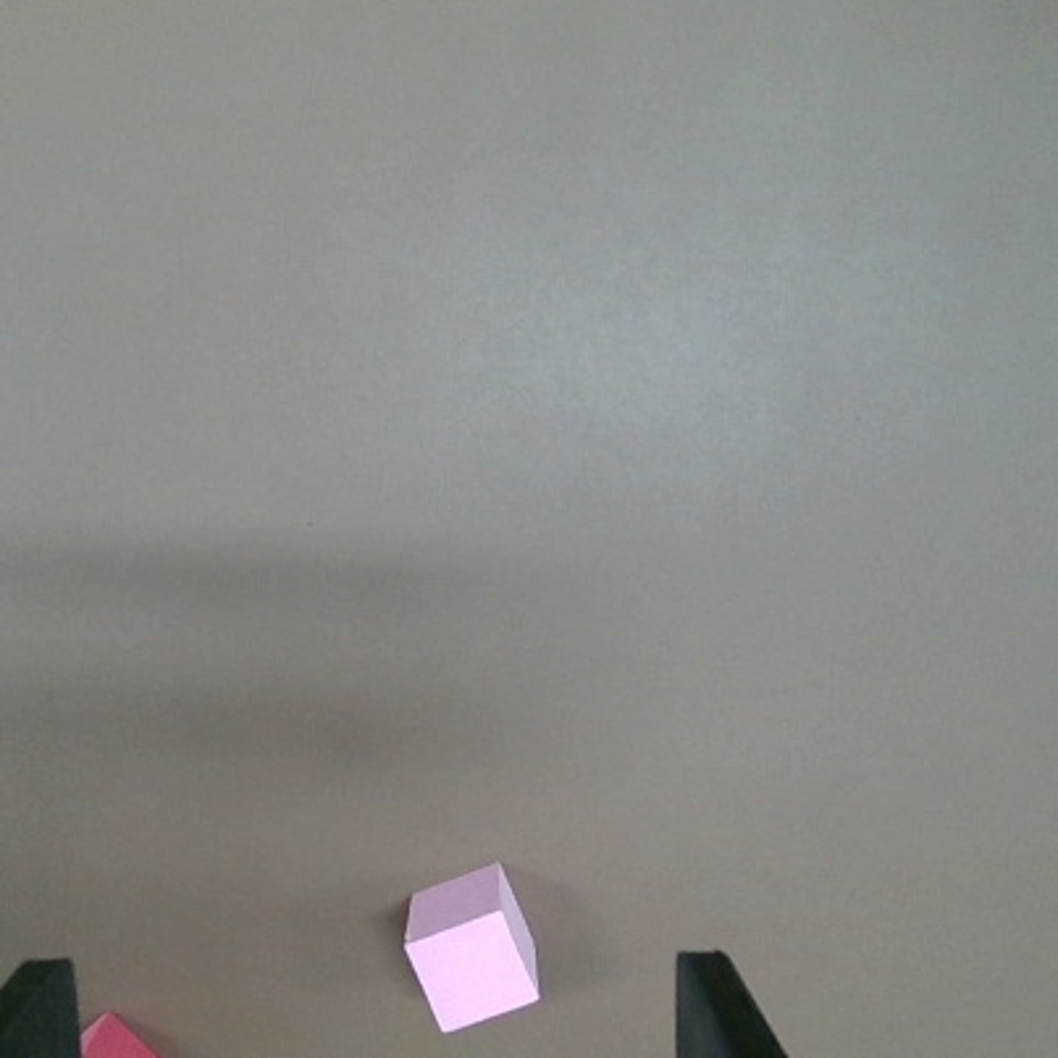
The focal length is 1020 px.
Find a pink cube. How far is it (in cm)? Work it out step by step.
Location: (468, 933)
Opposite edges: (444, 882), (497, 1014)
Apparent span = √((497 - 444)² + (1014 - 882)²) = 142 px
Physical span ≈ 8.2 cm
Depth = focal length × physical span / apparent span = 1020 × 8.2 / 142 = 58.9 cm
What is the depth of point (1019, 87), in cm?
54.6
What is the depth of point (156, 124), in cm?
56.2
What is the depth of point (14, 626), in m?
0.613
